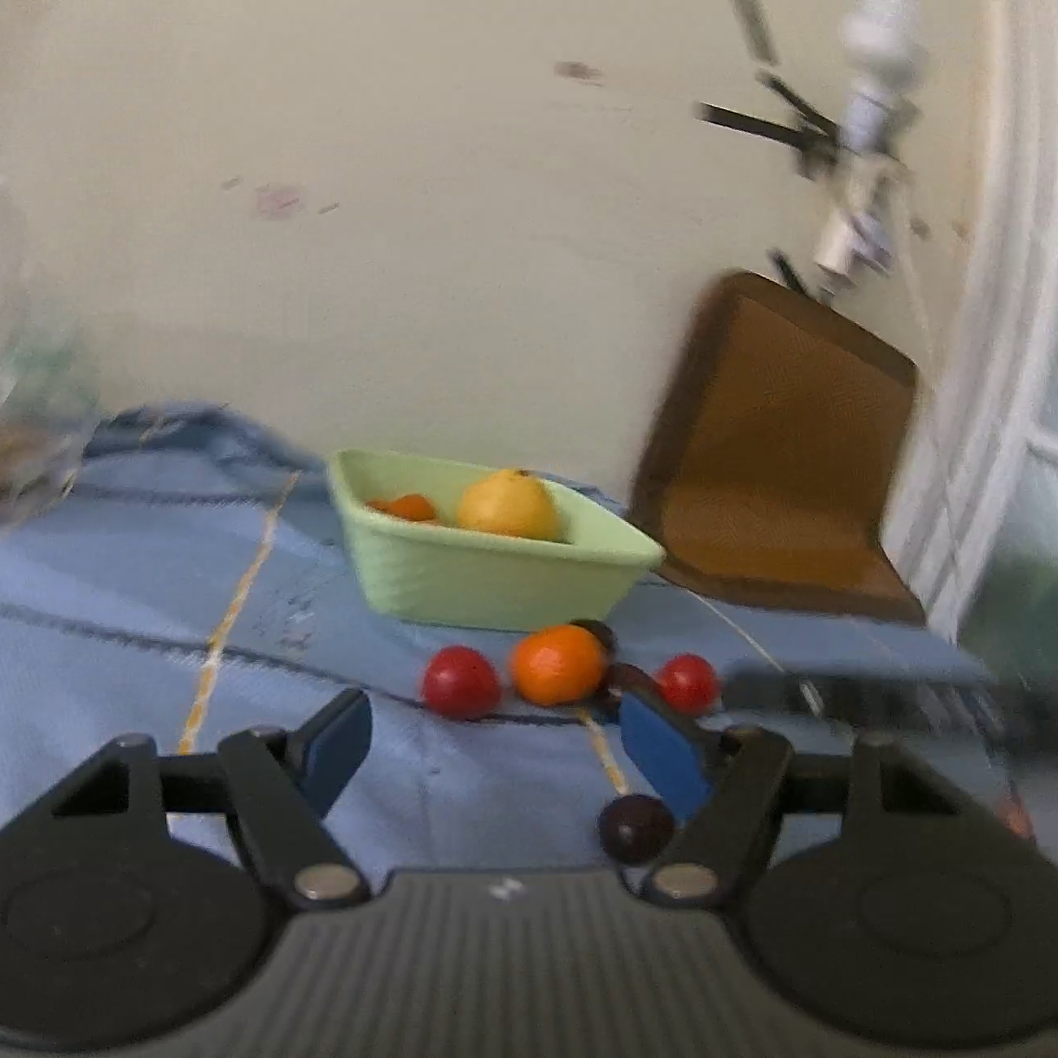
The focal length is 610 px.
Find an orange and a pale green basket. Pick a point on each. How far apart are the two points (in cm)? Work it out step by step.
Orange: pixel (554, 664), depth ≈ 23.8 cm
Pale green basket: pixel (491, 583), depth ≈ 28.2 cm
Difference across the image ≈ 4.0 cm
Depth difference = 28.2 - 23.8 = 4.4 cm
Total distance = √(difference across the image² + depth difference²) = √(4.0² + 4.4²) = 5.9 cm
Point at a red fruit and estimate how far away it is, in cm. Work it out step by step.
Location: (460, 681)
Edge pixels: (424, 671), (501, 697)
Size in the image = √((501 - 424)² + (697 - 671)²) = 81 px
Actual size ≈ 3.1 cm
Depth = focal length · actual size / size in the image = 610 · 3.1 / 81 = 23.3 cm
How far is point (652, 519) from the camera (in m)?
0.531
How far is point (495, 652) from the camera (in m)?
0.283
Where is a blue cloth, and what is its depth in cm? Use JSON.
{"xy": [85, 650], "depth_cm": 19.3}
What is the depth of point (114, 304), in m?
0.349
